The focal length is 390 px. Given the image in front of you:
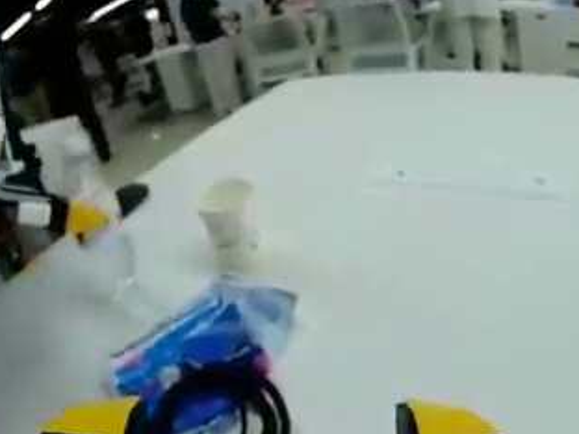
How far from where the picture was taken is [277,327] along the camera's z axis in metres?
0.332

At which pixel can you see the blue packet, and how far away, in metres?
[190,336], 0.312 metres

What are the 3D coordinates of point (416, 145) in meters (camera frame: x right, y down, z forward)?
(0.202, -0.113, 0.595)

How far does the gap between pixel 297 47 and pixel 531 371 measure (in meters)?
2.805

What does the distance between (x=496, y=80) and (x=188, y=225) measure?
2.524ft

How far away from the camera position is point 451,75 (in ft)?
2.973

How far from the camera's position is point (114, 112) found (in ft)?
13.683

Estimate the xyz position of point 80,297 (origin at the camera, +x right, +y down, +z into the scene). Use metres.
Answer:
(-0.266, 0.104, 0.447)

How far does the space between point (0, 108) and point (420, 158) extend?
670mm

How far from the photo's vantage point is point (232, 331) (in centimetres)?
31.1

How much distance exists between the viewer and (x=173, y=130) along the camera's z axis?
12.044 feet

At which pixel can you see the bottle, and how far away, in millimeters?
(101, 255), 383 millimeters

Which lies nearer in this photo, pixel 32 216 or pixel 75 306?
pixel 32 216

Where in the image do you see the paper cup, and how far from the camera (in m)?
(231, 216), 0.389 m

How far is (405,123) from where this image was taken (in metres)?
0.688

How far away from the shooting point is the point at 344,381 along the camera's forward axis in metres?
0.281

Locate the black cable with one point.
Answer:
(216, 416)

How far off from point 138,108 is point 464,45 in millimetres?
3529

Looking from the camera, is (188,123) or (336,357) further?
(188,123)

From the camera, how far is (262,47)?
2.798m

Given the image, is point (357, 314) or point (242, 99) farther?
point (242, 99)
